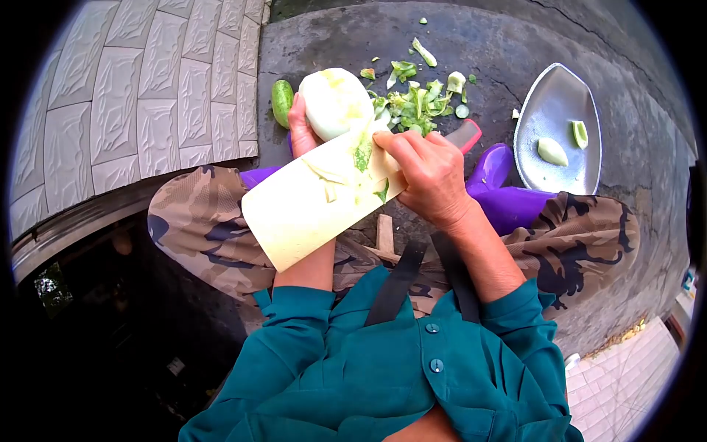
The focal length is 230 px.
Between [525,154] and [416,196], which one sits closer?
[416,196]

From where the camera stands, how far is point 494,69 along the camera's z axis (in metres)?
0.407

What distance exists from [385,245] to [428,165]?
0.298 m

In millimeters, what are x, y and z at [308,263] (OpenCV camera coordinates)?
(-62, 54, 267)

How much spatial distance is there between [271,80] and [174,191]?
19.17 inches

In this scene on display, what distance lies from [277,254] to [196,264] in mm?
149

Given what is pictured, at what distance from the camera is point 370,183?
22.1cm

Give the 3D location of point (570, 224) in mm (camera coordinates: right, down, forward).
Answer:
(291, 9, 209)

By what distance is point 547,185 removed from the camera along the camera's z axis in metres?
0.453

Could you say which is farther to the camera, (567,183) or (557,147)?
(567,183)

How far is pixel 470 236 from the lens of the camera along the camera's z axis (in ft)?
0.746

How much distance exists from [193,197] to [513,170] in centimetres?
66.7

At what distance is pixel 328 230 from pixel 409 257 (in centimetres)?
15.2

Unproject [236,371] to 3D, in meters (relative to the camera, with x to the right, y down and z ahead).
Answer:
(-0.138, 0.173, 0.185)

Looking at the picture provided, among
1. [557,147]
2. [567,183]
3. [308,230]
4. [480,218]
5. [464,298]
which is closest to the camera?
[308,230]

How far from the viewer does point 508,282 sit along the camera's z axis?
0.215 meters

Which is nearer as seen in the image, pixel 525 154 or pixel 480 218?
pixel 480 218

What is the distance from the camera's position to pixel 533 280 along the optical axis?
210 mm

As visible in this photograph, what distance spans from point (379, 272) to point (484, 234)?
0.143 metres

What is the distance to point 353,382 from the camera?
143mm

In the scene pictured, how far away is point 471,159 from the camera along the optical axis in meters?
0.499

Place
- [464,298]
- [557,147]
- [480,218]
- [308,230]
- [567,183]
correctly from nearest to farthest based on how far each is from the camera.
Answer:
[308,230]
[480,218]
[464,298]
[557,147]
[567,183]

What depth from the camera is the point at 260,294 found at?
0.904ft
